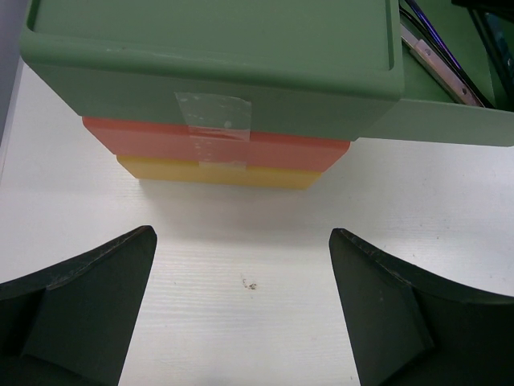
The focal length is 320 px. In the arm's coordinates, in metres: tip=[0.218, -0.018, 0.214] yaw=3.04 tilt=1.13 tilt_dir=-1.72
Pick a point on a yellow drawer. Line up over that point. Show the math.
Yellow drawer: pixel (141, 168)
Spot straight below the gripper: (229, 258)
Error right in the picture ≈ -0.091 m
Error up in the picture ≈ 0.083 m
Picture right, in the arm's axes = (cos(yaw), sin(yaw)) = (cos(3.04), sin(3.04)) = (-0.995, 0.101)
Picture up, in the arm's axes = (-sin(yaw), cos(yaw)) = (-0.101, -0.995)
Move = error right × picture right + error up × picture up = -0.091 × (-0.995, 0.101) + 0.083 × (-0.101, -0.995) = (0.082, -0.092) m
Target = tip + move = (0.218, -0.018) + (0.082, -0.092) = (0.300, -0.110) m
Distance to move = √(0.082² + (-0.092)²) = 0.123 m
Lined up before the move (within 0.02 m)? 0.123 ≥ 0.02, so no
